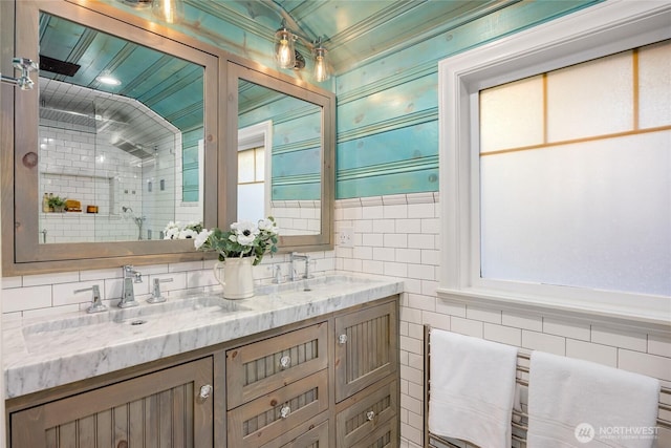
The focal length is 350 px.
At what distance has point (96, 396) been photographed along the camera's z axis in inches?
36.8

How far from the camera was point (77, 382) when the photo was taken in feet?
2.97

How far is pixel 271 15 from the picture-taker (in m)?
1.91

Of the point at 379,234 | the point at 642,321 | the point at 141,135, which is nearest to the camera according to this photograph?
the point at 642,321

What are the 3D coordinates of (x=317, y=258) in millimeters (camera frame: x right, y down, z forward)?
(-116, 219, 2205)

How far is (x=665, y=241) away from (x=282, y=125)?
1836 millimetres

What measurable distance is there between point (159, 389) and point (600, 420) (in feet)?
4.97

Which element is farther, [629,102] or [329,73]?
[329,73]

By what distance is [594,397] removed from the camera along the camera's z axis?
127 cm

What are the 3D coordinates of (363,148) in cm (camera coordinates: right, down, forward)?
(17, -47, 215)

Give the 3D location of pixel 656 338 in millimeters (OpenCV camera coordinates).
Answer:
(1164, 414, 1262)

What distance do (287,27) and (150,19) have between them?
752 millimetres

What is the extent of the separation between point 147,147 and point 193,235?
433 mm

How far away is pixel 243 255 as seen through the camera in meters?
1.56

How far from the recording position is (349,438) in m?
1.66

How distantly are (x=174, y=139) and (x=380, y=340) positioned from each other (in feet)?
4.66

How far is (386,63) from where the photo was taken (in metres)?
2.02

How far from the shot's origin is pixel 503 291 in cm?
168

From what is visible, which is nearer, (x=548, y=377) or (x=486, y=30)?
(x=548, y=377)

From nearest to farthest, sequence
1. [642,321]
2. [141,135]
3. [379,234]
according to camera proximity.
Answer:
[642,321], [141,135], [379,234]

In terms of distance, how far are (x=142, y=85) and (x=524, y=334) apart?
6.55 ft

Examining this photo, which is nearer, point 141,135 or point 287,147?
point 141,135

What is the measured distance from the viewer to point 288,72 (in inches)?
80.4
